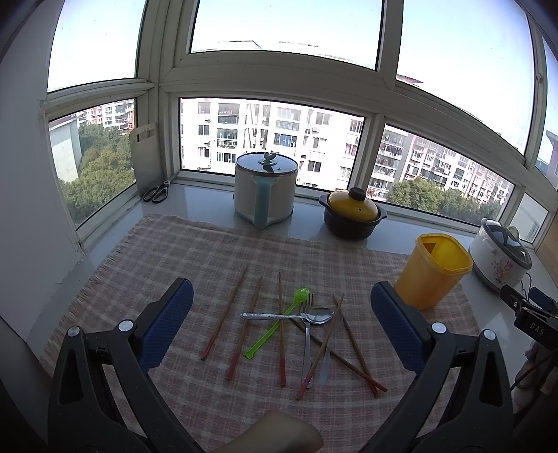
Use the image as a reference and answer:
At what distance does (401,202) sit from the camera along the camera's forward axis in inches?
28.92

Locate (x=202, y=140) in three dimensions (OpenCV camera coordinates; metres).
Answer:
(-0.278, -0.285, 0.704)

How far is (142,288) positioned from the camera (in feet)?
1.148

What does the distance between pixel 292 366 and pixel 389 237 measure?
493 mm

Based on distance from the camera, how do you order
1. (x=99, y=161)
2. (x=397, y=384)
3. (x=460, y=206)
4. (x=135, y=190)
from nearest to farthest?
1. (x=397, y=384)
2. (x=99, y=161)
3. (x=135, y=190)
4. (x=460, y=206)

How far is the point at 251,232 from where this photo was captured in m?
0.545

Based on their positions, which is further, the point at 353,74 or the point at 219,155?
the point at 219,155

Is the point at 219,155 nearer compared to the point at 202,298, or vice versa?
the point at 202,298

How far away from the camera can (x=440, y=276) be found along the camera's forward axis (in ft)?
0.972

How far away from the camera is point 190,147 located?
72.3 centimetres

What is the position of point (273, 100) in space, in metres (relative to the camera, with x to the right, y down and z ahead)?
(-0.020, -0.369, 0.590)

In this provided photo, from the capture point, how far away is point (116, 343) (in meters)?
0.052

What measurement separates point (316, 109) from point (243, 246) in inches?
18.22

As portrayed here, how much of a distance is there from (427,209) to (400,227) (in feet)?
0.679

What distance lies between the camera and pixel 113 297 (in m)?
0.311

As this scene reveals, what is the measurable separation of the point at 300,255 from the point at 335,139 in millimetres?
399

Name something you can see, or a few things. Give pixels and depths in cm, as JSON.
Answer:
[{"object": "scattered wooden chopsticks", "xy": [225, 312], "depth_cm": 34.4}]

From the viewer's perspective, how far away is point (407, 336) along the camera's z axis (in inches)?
2.71
